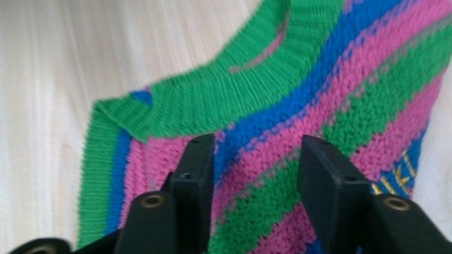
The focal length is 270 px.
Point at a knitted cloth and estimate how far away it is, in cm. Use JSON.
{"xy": [327, 69], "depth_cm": 12.5}
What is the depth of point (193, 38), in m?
0.159
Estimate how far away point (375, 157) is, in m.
0.096
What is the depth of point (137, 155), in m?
0.135
